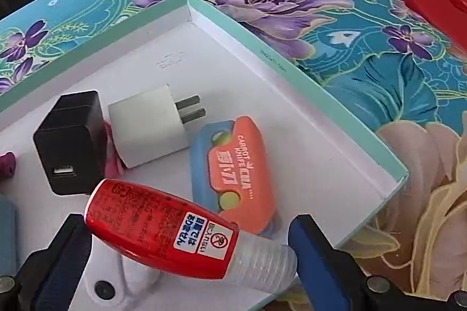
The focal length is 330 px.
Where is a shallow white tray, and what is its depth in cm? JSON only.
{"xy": [332, 170], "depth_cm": 17.6}
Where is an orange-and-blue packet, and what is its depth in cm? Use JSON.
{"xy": [231, 177], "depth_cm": 16.4}
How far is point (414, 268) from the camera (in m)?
0.131
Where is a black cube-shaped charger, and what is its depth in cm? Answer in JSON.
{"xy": [71, 139], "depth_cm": 15.6}
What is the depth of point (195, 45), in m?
0.265
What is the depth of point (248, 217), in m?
0.151
